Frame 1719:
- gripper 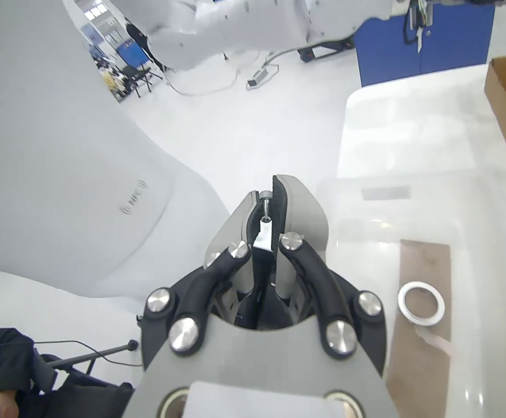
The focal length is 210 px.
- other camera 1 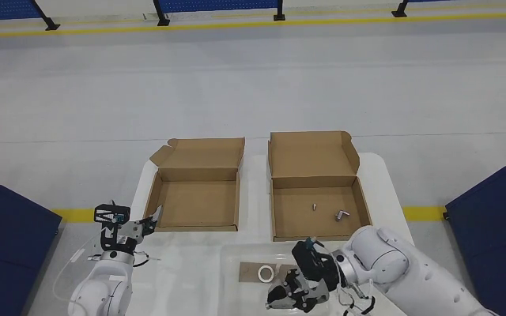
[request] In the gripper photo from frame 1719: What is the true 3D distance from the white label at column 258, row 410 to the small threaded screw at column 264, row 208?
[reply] 9.0 centimeters
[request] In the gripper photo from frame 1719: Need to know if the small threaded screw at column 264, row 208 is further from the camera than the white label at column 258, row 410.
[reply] yes
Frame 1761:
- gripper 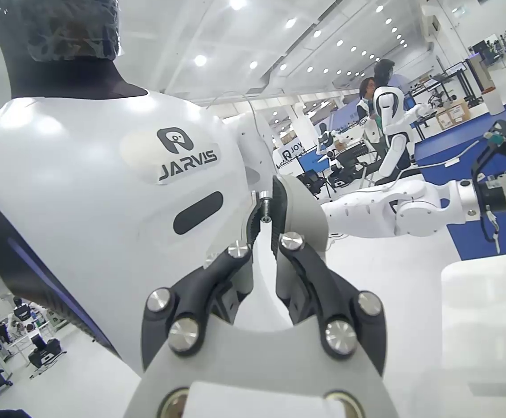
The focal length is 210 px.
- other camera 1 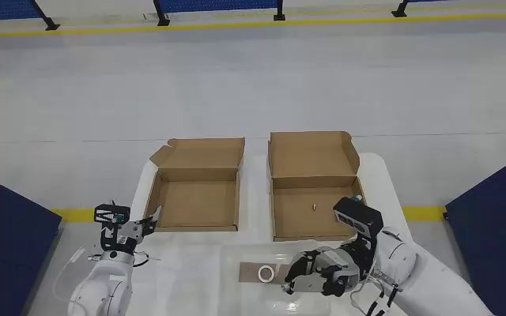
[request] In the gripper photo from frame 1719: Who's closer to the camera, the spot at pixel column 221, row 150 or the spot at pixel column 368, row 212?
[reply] the spot at pixel column 368, row 212
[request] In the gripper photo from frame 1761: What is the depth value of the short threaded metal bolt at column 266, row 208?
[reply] 12.3 centimeters
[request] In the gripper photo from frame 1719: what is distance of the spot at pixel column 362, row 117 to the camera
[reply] 45.1 centimeters
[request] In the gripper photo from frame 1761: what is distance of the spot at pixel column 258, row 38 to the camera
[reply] 428.9 centimeters
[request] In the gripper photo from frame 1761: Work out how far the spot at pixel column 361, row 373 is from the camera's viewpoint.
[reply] 5.4 centimeters
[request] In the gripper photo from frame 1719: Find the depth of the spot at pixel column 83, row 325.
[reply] 143.1 centimeters
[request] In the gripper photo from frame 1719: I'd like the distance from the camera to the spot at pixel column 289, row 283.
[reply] 9.3 centimeters
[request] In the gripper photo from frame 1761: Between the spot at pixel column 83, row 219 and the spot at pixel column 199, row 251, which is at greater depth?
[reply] the spot at pixel column 199, row 251
